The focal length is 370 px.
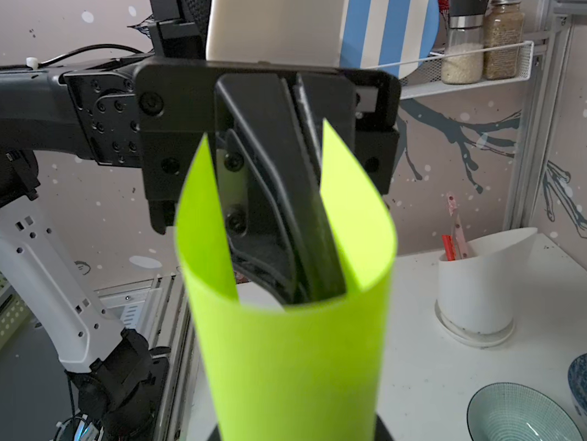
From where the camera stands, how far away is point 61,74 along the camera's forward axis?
0.240 metres

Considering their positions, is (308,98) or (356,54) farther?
(356,54)

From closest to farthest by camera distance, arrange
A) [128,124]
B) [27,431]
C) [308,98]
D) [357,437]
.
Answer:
[357,437] → [308,98] → [128,124] → [27,431]

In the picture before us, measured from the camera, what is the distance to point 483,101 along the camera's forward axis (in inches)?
27.89

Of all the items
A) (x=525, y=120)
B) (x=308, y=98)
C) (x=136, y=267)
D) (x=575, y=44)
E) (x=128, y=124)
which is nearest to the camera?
(x=308, y=98)

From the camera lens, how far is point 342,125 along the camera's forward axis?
11.5 centimetres

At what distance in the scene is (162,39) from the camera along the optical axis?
0.674 feet

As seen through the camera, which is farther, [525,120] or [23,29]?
[525,120]

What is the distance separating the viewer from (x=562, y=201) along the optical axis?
2.348ft

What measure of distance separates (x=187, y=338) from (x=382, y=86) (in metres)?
0.614

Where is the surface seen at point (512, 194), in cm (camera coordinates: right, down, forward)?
(47.6, -5.4, 80.1)

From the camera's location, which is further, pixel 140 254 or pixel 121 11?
pixel 140 254

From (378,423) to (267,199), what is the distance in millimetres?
60

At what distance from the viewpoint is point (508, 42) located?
1.858 ft

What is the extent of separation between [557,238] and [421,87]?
419 mm

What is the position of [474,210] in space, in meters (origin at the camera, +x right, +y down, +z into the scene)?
(0.401, -0.022, 0.817)

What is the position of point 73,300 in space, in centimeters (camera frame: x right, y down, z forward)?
(-25.2, 8.6, 42.7)

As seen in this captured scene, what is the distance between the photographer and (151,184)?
0.141 meters

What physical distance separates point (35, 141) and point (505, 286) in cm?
55.7

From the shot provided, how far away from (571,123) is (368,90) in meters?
0.708

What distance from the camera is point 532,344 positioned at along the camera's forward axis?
55.5cm

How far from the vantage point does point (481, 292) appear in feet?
1.688

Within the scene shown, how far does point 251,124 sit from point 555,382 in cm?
59.0
